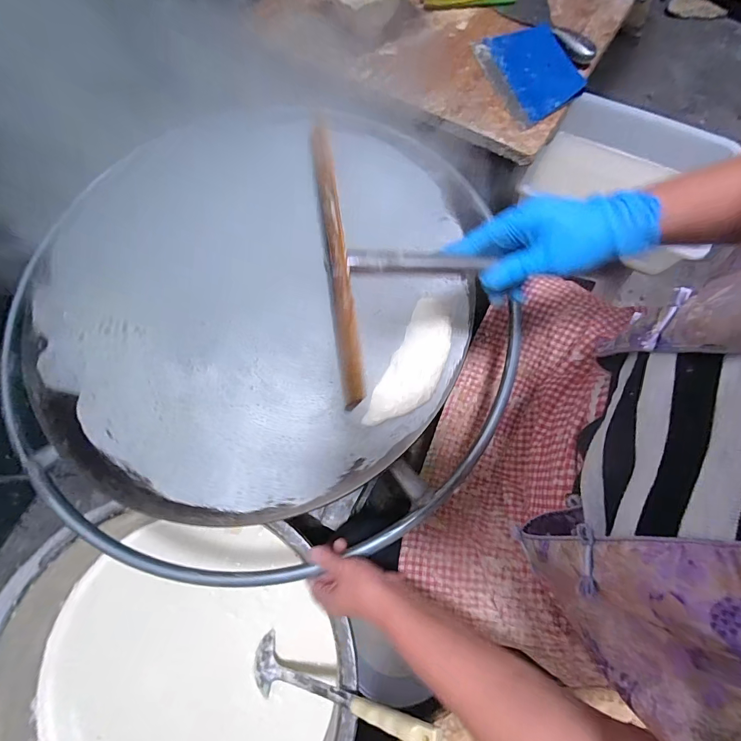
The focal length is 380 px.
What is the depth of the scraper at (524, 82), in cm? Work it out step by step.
Opposite edges: (485, 38), (540, 122)
True size ≈ 16.0 cm
Size in the image = sqrt((540 - 485)^2 + (122 - 38)^2) = 100 px
Depth = focal length * true size / size in the image = 380 * 16.0 / 100 = 60.8 cm
